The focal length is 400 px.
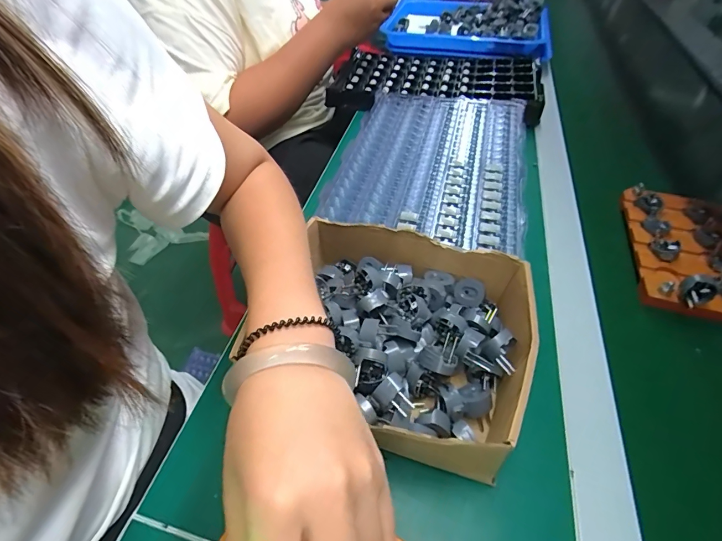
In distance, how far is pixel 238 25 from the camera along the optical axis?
0.58 metres

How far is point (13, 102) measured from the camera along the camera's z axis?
0.13 metres

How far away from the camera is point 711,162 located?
3.757 ft

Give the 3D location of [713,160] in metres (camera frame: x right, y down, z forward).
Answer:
(0.968, -0.307, 1.133)

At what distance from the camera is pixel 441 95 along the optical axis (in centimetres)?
68.4

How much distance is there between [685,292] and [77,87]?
0.50 metres

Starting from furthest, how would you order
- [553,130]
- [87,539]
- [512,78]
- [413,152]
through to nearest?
[512,78]
[553,130]
[413,152]
[87,539]

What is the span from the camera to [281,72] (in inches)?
30.27

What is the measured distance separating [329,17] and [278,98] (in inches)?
7.02

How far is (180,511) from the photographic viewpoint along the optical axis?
28.5 cm

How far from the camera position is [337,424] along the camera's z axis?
17.5 centimetres

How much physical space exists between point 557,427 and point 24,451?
13.56 inches

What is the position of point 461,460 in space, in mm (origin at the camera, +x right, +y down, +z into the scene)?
(66, 126, 274)

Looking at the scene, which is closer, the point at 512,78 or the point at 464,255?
the point at 464,255

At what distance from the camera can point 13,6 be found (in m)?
0.13

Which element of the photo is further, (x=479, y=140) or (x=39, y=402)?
(x=479, y=140)

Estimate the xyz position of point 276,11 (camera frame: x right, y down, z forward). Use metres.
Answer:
(-0.138, -0.424, 0.627)

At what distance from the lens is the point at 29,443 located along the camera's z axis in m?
0.14

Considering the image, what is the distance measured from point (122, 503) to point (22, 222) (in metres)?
0.23

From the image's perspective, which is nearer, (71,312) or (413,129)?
(71,312)

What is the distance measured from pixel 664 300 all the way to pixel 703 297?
0.03 m

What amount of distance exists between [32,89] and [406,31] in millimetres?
859

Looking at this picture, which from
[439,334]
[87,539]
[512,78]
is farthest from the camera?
[512,78]
